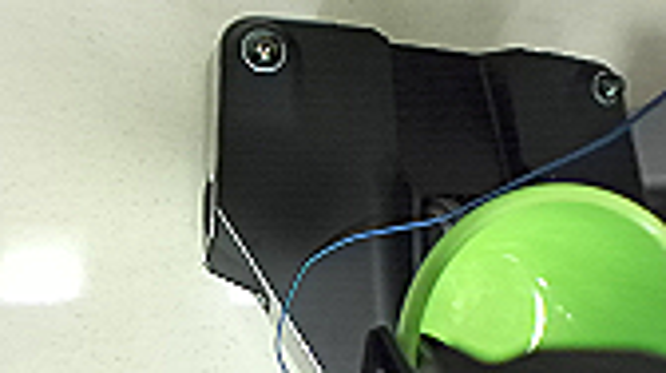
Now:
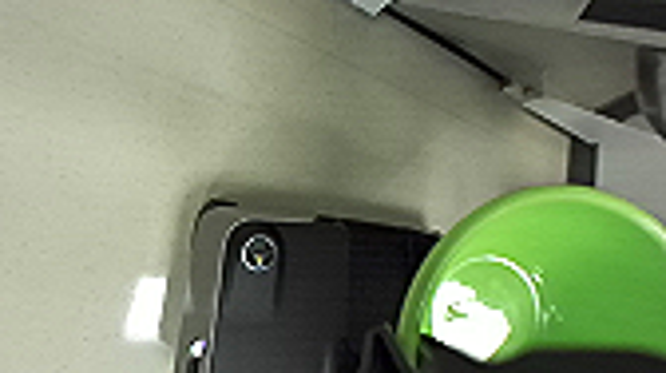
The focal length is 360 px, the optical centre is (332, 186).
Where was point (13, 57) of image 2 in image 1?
out of view
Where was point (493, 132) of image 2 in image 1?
out of view
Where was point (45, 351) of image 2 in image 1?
[95, 230]
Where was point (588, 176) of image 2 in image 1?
out of view
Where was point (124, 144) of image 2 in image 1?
[140, 17]
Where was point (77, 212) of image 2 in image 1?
[104, 91]
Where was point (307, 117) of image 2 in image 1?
out of view
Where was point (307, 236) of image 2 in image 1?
[328, 37]
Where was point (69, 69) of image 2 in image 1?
out of view
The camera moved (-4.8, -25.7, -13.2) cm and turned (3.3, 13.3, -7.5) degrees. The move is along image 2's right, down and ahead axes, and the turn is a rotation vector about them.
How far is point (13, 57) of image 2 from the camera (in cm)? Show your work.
Same point in image 1: out of view, so can't triangulate
Depth ≈ 67.0 cm
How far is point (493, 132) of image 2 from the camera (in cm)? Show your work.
Same point in image 1: out of view, so can't triangulate
Depth ≈ 131.4 cm
